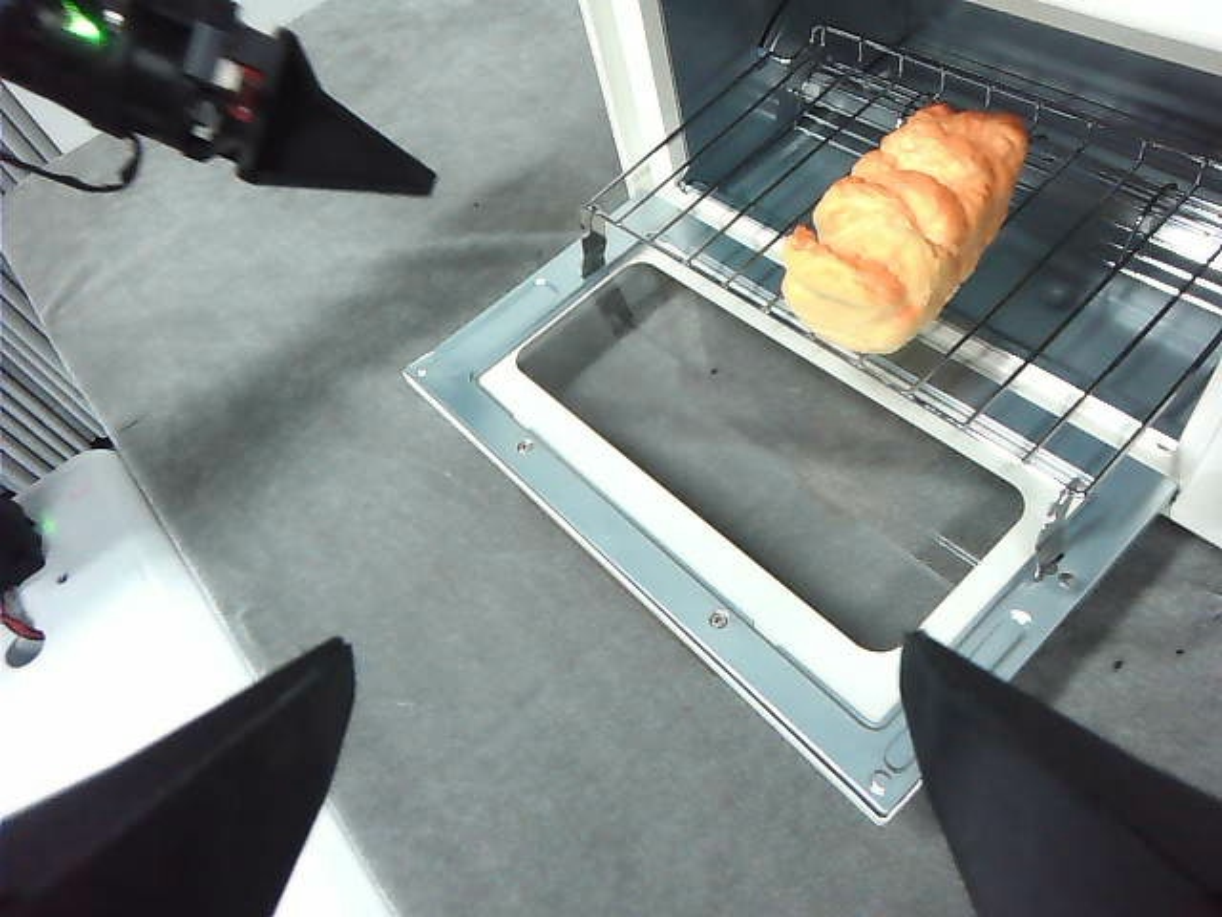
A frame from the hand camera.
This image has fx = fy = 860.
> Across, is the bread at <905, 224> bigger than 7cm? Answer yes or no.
No.
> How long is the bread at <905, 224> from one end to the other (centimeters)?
About 10.3cm.
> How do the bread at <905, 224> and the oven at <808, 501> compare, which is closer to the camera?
The bread.
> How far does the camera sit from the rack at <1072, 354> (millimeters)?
About 379mm.
